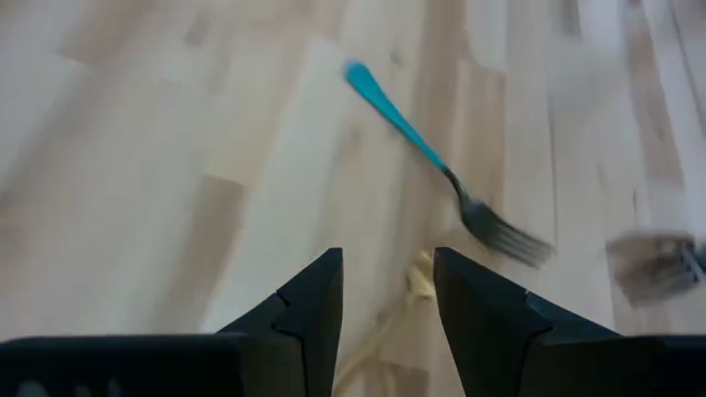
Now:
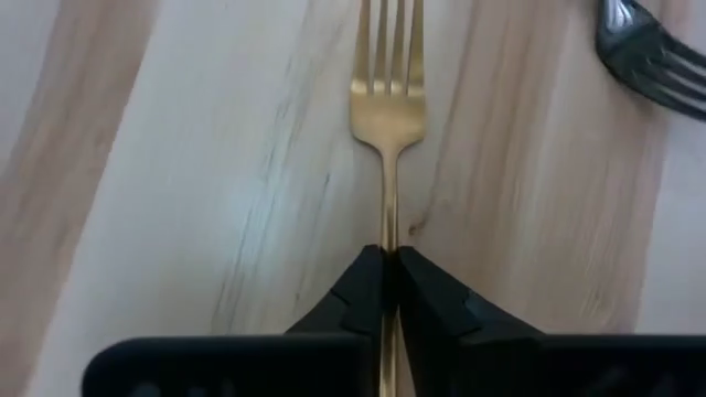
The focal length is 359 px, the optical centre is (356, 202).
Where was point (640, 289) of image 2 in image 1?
hidden
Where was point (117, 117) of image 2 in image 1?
[218, 281]
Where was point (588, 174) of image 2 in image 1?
hidden
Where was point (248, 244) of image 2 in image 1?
hidden
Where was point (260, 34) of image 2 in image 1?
[290, 238]
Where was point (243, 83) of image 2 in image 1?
[282, 262]
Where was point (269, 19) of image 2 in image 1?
[294, 231]
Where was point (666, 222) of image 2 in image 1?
hidden
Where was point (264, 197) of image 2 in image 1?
hidden
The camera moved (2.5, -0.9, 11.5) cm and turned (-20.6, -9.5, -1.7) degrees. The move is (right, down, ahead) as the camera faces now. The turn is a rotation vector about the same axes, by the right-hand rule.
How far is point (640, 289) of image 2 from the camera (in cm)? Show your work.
Match in image 1: hidden, so can't triangulate
Depth by eye ≈ 10.8 cm
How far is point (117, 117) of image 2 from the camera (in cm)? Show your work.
Match in image 1: (218, 281)
Lens distortion: small
Corrected for the turn = (218, 281) rotated by (20.6, 9.5, 1.7) degrees = (284, 146)
Parallax in x = 284 − 117 = 167 px
Pixels from centre = 284 − 356 = -72 px
Depth = (focal length × move right − pixels from centre × move ahead) / parallax = (359 × 2.5 − (-72) × 11.5) / 167 = (897.5 − (-828)) / 167 = 1725.5 / 167 = 10.3 cm
